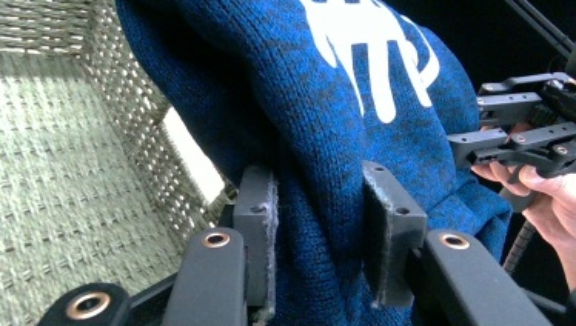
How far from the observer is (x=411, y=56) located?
17.5cm

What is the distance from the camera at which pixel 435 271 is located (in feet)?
0.211

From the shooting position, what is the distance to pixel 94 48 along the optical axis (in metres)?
0.320

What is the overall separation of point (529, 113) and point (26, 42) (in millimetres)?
427

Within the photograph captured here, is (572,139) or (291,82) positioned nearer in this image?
(291,82)

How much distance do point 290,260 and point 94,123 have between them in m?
0.292

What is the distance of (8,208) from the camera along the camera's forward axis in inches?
9.12

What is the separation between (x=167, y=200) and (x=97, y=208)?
5.4 cm

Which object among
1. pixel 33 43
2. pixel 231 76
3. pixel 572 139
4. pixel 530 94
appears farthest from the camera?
pixel 33 43

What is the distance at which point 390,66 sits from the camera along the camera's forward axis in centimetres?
16.2

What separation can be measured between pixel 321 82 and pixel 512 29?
1.158 metres

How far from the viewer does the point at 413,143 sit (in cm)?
16.6

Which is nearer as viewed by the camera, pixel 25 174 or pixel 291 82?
pixel 291 82

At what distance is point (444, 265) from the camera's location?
6.3 centimetres

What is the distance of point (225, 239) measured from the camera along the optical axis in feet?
0.231

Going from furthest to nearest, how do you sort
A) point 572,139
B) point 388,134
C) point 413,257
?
point 572,139 > point 388,134 > point 413,257

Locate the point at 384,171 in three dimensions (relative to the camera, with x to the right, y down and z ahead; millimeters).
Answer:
(28, 2, 96)

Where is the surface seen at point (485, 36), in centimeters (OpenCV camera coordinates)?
(61.3, -39.3, 103.7)

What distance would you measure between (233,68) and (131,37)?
2.9 cm

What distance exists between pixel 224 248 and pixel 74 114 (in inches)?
12.13

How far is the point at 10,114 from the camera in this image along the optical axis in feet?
0.892

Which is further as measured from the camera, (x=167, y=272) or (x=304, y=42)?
(x=167, y=272)

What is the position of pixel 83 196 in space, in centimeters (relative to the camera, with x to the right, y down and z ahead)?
(-16.5, 2.7, 26.7)
